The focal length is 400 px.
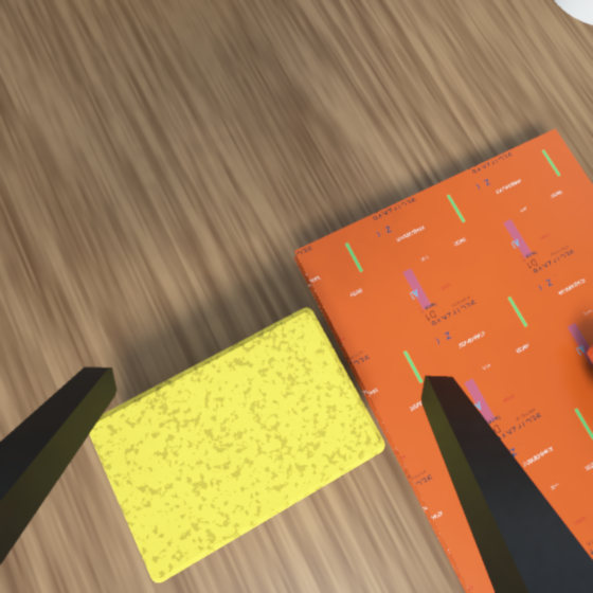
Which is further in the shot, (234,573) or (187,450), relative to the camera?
(234,573)

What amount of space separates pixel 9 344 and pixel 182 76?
0.155 meters

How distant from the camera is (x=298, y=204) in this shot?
0.638 ft

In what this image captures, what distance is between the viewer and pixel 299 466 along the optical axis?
0.141 meters

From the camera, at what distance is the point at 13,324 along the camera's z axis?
0.178 metres

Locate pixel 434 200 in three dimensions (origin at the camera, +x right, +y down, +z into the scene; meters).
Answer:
(0.065, -0.045, 0.186)

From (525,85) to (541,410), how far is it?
168 mm

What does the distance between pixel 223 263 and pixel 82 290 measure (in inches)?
2.60

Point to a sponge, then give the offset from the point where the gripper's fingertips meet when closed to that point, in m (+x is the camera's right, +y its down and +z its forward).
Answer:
(233,442), offset (-0.014, 0.027, 0.028)

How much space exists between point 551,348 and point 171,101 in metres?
0.217

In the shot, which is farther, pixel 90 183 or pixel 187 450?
pixel 90 183

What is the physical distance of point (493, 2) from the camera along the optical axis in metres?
0.221

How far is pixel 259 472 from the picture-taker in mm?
140

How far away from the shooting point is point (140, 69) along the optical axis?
0.205m

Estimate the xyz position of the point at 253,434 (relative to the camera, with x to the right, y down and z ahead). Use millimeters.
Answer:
(-15, 50, 143)

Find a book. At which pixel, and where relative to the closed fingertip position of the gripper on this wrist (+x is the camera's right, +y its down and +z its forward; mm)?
(478, 320), offset (89, -14, 62)

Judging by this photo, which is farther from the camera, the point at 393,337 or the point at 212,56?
the point at 212,56

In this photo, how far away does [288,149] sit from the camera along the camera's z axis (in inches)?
7.86

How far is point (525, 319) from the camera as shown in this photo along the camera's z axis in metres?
0.177
